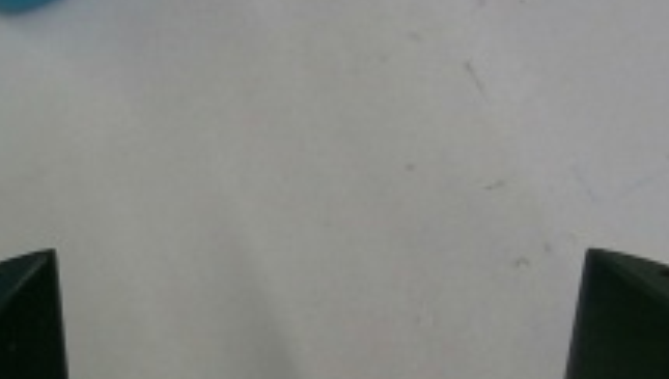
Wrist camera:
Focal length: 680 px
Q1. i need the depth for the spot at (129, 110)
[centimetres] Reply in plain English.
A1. 23.1 cm.

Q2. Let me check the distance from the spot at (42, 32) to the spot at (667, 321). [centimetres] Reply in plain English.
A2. Around 22.2 cm, point to point.

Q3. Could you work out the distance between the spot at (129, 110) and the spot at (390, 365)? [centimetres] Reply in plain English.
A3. 12.3 cm or so.

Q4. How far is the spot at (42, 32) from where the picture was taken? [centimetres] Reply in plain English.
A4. 23.7 cm, roughly.

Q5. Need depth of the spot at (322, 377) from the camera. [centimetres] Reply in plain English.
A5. I'd estimate 20.8 cm.

